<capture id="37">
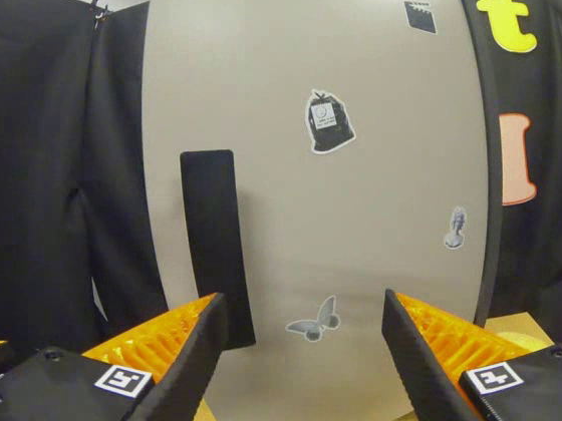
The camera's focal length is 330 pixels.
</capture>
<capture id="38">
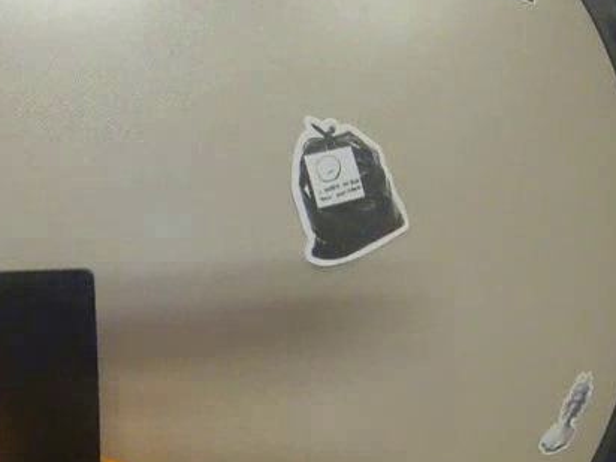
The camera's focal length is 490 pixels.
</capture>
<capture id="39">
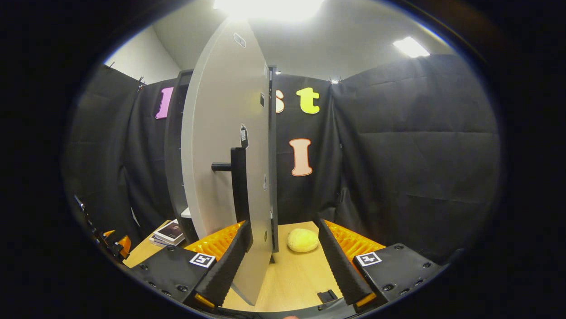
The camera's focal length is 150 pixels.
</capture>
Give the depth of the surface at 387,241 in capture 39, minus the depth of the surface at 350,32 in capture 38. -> 389 mm.
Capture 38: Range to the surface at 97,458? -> 103 mm.
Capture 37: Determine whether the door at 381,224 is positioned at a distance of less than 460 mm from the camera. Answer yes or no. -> Yes.
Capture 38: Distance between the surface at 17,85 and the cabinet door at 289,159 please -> 98 mm.
